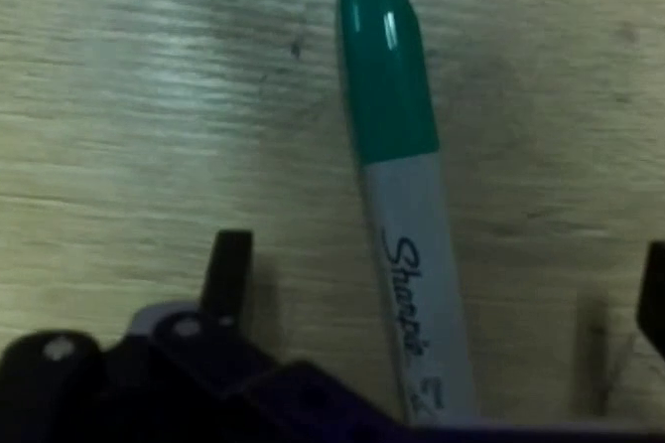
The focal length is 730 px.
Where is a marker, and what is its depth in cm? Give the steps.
Location: (408, 194)
Endpoints: (362, 197), (442, 183)
Apparent size = √((442 - 362)² + (197 - 183)²) = 81 px
True size ≈ 2.0 cm
Depth = focal length × true size / apparent size = 730 × 2.0 / 81 = 18.0 cm
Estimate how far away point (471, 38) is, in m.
0.193
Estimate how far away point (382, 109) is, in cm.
17.4
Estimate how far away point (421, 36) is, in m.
0.179
